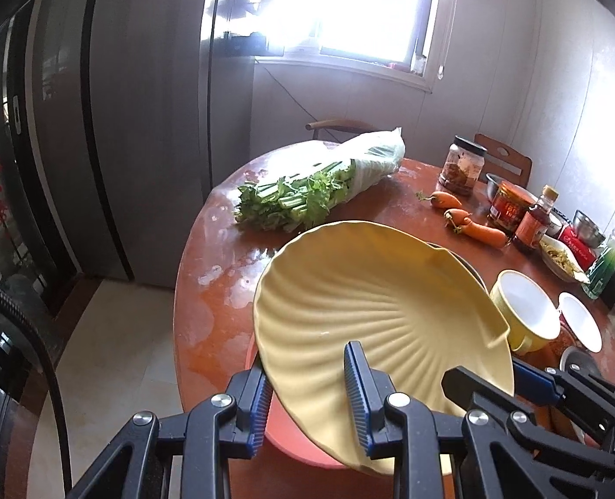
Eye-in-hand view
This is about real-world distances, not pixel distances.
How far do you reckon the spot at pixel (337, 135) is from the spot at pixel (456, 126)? Roughly 0.694 m in a straight line.
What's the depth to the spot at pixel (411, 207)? Somewhere near 0.473 m.
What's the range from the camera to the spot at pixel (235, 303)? About 0.247 m from the camera.
